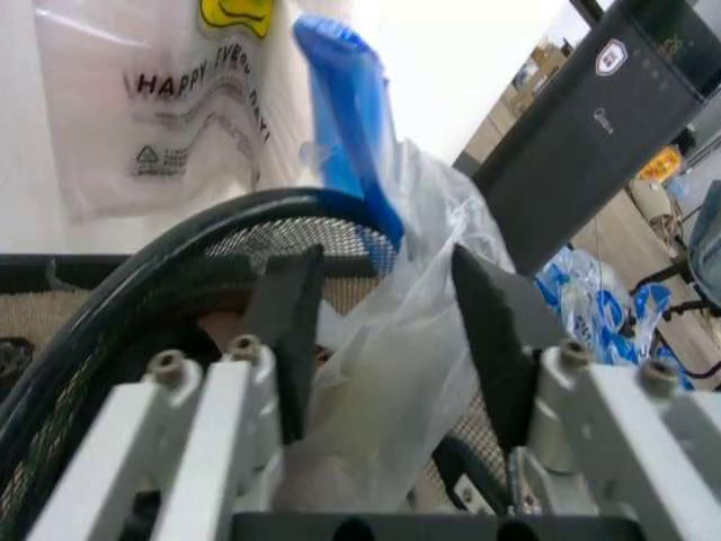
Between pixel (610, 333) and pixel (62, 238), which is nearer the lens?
Pixel (62, 238)
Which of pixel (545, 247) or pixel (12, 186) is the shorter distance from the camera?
Pixel (12, 186)
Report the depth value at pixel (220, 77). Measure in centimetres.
~36.3 centimetres
